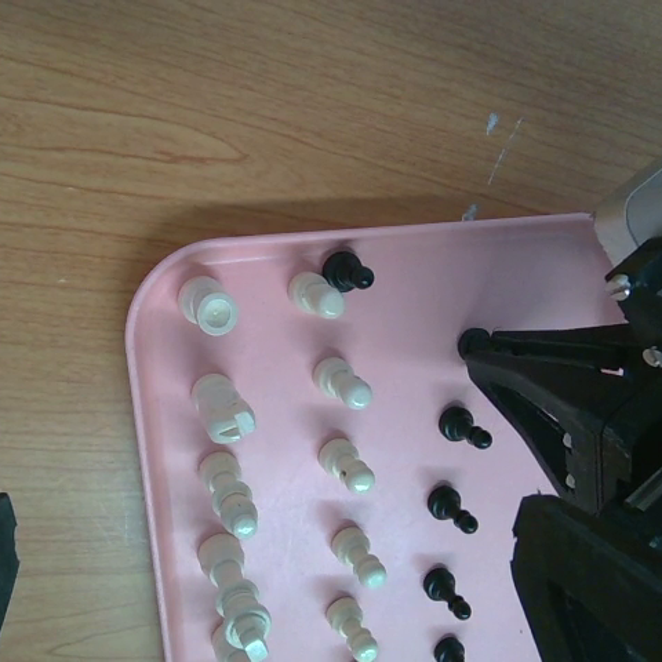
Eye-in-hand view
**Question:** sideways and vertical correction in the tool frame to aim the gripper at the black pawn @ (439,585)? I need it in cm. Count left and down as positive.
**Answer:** -8.3, 14.4

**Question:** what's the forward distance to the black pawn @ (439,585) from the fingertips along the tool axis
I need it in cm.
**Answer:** 10.9

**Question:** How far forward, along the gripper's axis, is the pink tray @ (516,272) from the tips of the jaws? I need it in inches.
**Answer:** 6.0

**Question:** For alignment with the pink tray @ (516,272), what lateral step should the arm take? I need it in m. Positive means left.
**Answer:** -0.109

